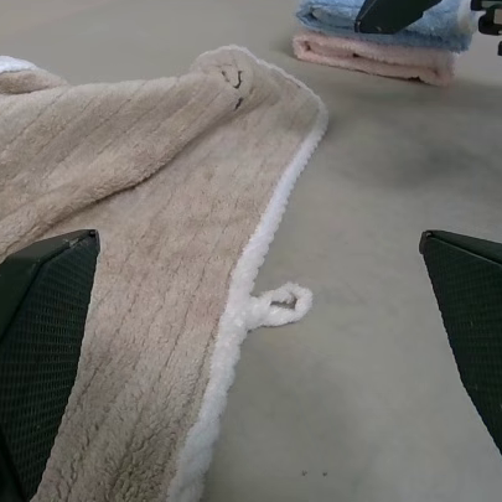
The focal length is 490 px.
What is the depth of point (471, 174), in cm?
30.0
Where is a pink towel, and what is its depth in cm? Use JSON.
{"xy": [428, 65], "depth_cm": 44.1}
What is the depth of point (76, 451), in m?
0.147
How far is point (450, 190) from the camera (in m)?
0.284
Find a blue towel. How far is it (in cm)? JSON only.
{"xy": [329, 9], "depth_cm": 44.9}
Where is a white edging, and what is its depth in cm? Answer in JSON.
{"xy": [238, 327], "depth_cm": 19.3}
